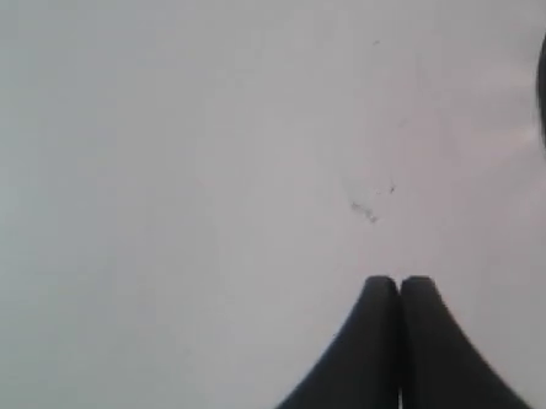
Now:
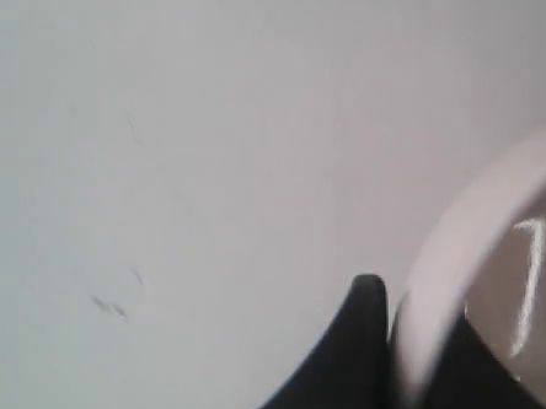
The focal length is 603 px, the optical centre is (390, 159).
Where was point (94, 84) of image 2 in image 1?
[381, 35]
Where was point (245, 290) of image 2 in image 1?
[476, 247]
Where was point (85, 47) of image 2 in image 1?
[380, 2]
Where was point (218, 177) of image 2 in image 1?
[471, 138]
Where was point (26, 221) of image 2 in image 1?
[304, 145]
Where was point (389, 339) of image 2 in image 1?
on the gripper
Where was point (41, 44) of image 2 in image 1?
out of view
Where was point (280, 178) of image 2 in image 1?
[530, 150]
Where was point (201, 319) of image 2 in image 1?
[432, 264]
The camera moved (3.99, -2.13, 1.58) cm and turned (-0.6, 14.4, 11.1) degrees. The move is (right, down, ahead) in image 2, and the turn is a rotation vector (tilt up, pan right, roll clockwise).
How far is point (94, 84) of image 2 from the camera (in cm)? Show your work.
Match in image 1: (381, 35)
Lens distortion: small
Without the rotation = (381, 35) rotated by (0.6, -14.4, -11.1) degrees = (200, 42)
Shift in x = 200 - 94 = 106 px
Pixels from centre = 200 - 390 = -190 px
Depth = (focal length * move right - pixels from centre * move ahead) / shift = (603 * 3.99 - (-190) * 1.58) / 106 = (2405.97 - (-300.2)) / 106 = 2706.17 / 106 = 25.5 cm
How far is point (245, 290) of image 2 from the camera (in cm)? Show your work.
Match in image 1: (476, 247)
Lens distortion: small
Without the rotation = (476, 247) rotated by (0.6, -14.4, -11.1) degrees = (339, 237)
Shift in x = 339 - 245 = 94 px
Pixels from centre = 339 - 390 = -51 px
Depth = (focal length * move right - pixels from centre * move ahead) / shift = (603 * 3.99 - (-51) * 1.58) / 94 = (2405.97 - (-80.58)) / 94 = 2486.55 / 94 = 26.5 cm
